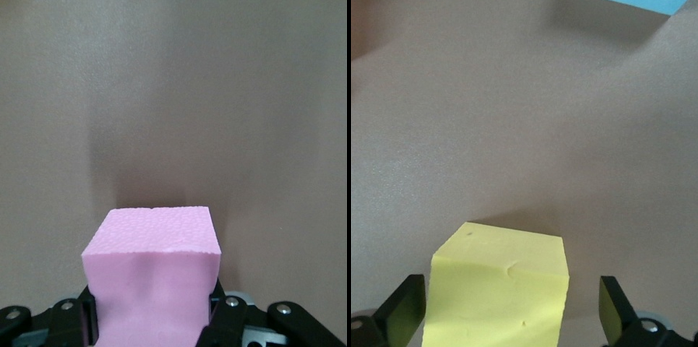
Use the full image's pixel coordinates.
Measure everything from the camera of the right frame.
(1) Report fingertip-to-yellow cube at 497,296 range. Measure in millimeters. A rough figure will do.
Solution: 33 millimetres.
